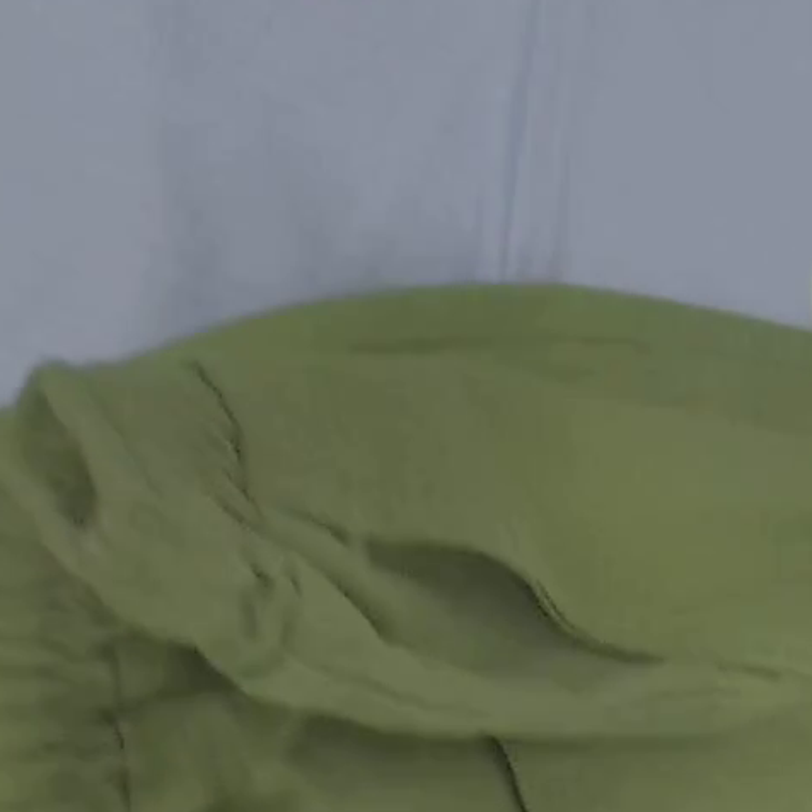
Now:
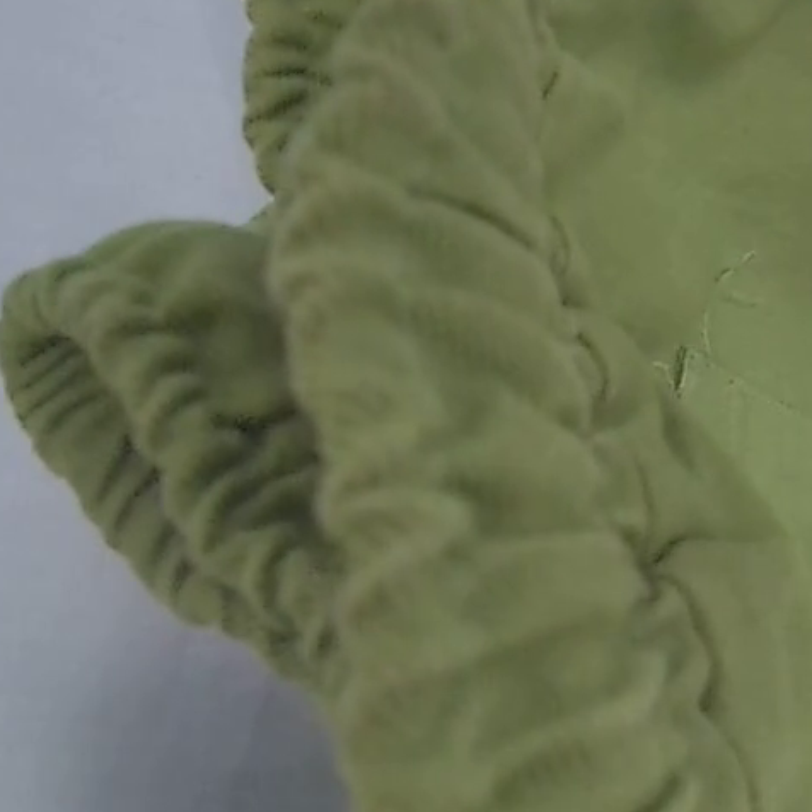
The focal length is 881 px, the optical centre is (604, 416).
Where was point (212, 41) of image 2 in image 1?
[166, 114]
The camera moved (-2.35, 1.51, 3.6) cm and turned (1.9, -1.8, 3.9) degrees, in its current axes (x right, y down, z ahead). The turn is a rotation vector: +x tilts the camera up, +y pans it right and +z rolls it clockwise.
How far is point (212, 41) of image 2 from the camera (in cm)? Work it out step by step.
In image 1: (166, 114)
Lens distortion: too large to triangulate
Depth by eye ≈ 15.0 cm
